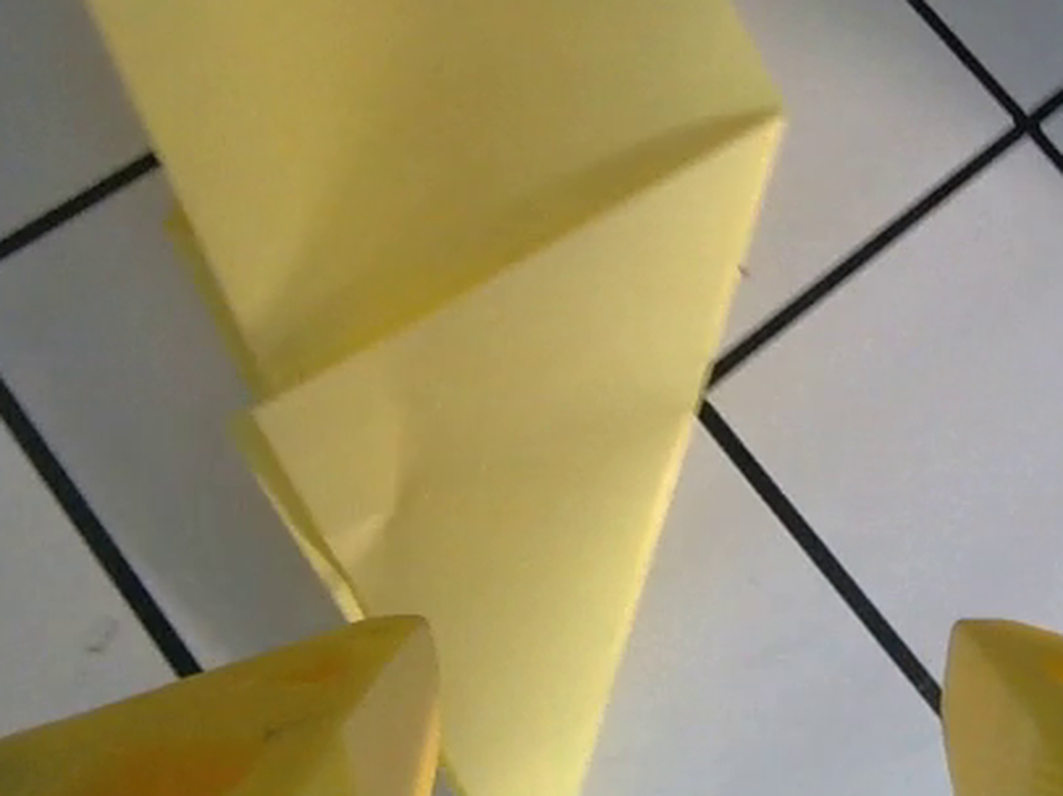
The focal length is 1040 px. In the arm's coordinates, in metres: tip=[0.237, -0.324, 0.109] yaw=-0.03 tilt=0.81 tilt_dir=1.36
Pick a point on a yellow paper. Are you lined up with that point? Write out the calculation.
Yellow paper: at (458, 106)
Going straight down, the gripper lands at: (589, 657)
Offset right in the picture ≈ -0.028 m
Offset up in the picture ≈ 0.087 m
Picture right, in the arm's axes = (cos(yaw), sin(yaw)) = (cos(-0.03), sin(-0.03)) = (1.000, -0.030)
Picture up, in the arm's axes = (-sin(yaw), cos(yaw)) = (0.030, 1.000)
Move = offset right · picture right + offset up · picture up = -0.028 · (1.000, -0.030) + 0.087 · (0.030, 1.000) = (-0.025, 0.088) m
Goal = tip + move = (0.237, -0.324) + (-0.025, 0.088) = (0.212, -0.236) m
Distance to move = √((-0.025)² + 0.088²) = 0.091 m
Lined up (within 0.02 m)? 0.091 ≥ 0.02, so no
